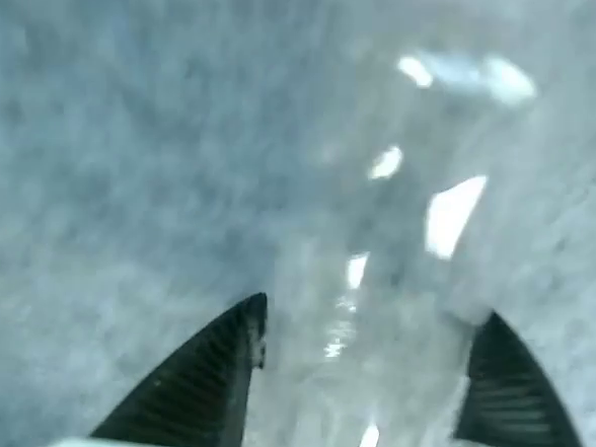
- the point at (393, 320) depth estimate (mm): 128
- measured depth of the point at (40, 97) (mm): 110
- the point at (266, 57) depth estimate (mm): 104
